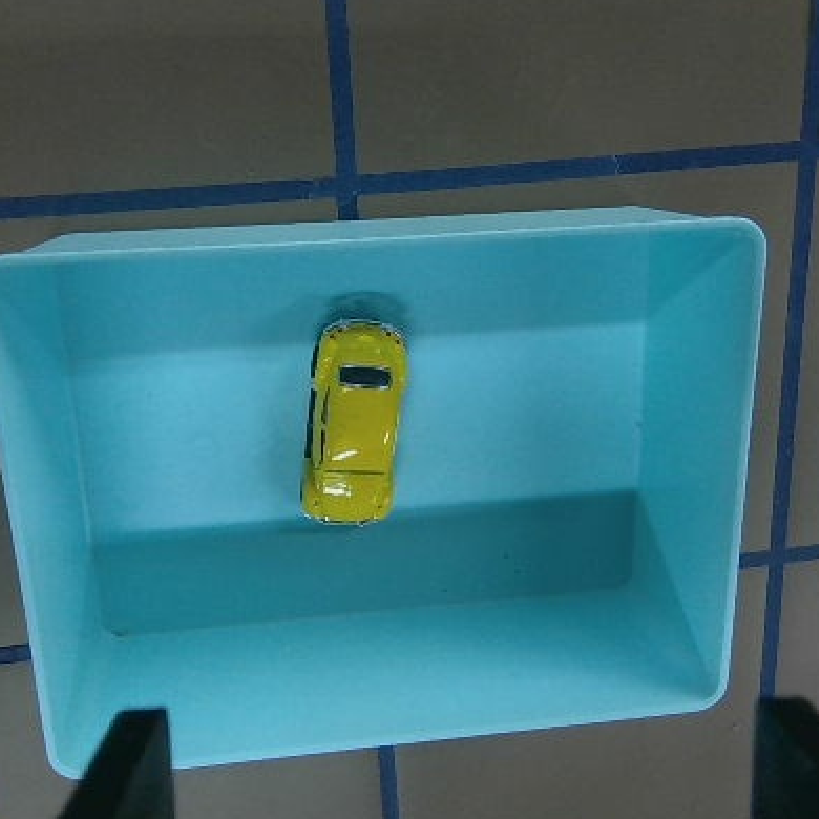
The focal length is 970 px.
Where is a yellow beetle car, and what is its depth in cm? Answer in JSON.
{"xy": [360, 372], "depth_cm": 47.3}
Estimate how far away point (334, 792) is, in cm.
58.5
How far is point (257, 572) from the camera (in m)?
0.534
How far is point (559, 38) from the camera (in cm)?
47.1
